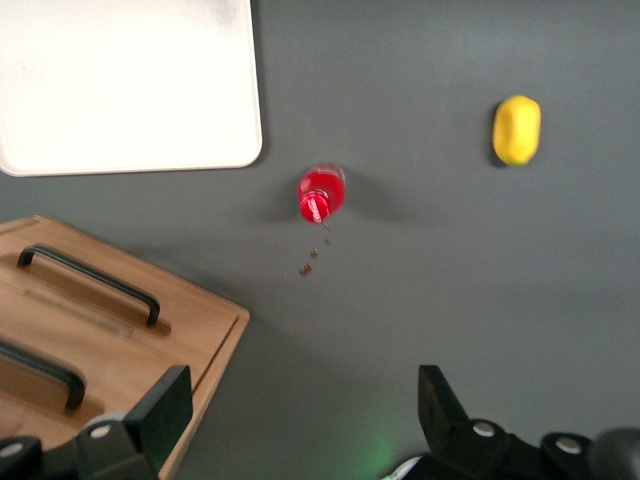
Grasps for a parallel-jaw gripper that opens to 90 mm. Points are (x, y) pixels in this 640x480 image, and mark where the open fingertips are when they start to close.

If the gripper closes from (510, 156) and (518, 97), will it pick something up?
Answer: No

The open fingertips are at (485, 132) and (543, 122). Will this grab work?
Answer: Yes

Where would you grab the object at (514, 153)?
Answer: [[486, 130], [542, 132]]

